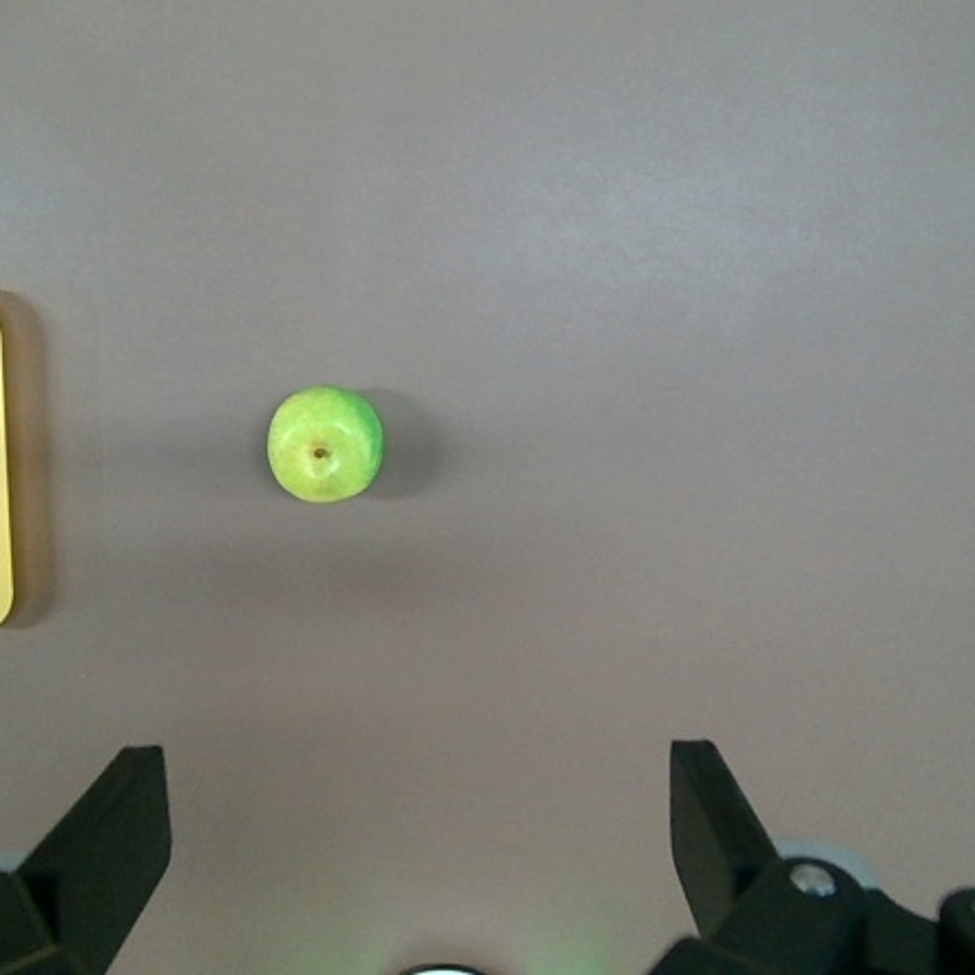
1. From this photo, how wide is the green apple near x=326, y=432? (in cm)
7.8cm
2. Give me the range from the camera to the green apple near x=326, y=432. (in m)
0.577m
